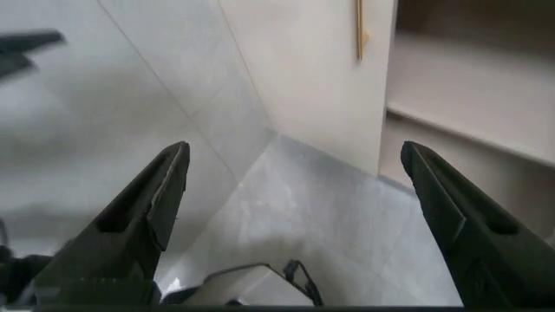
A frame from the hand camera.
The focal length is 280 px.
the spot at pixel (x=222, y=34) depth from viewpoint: 72.9 cm
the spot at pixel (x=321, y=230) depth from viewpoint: 91.0 cm
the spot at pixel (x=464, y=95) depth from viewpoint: 52.9 cm
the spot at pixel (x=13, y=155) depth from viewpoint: 49.6 cm
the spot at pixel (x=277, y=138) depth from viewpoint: 112.2 cm
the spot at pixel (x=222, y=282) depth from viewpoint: 67.1 cm
